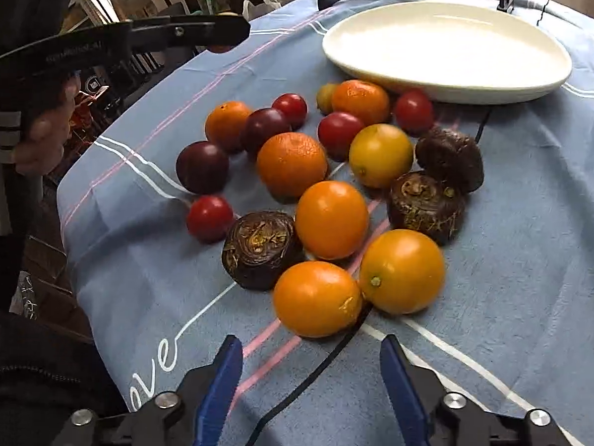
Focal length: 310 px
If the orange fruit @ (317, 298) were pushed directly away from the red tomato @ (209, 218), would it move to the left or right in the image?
Right

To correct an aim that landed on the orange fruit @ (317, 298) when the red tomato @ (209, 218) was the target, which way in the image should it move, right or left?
Left

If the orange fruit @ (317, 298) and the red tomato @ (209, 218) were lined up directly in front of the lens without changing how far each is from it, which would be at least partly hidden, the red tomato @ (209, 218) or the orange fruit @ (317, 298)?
The red tomato

